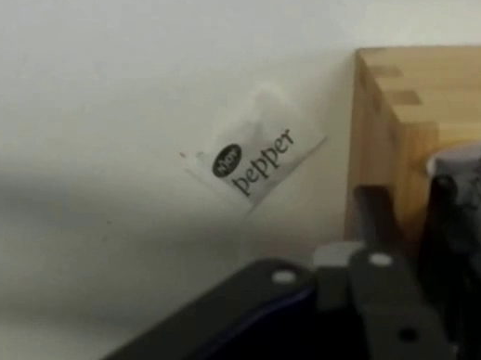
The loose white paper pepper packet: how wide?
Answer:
around 38 millimetres
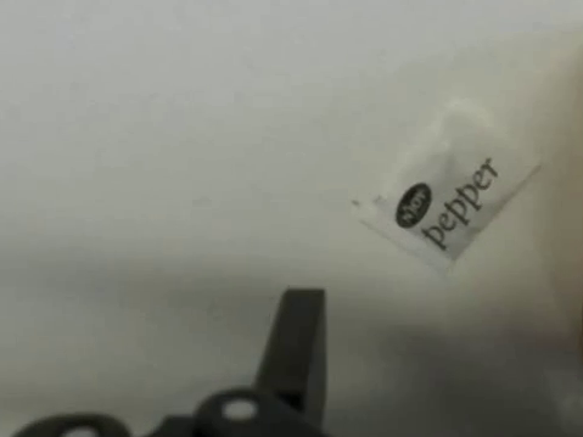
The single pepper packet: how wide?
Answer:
around 38 millimetres
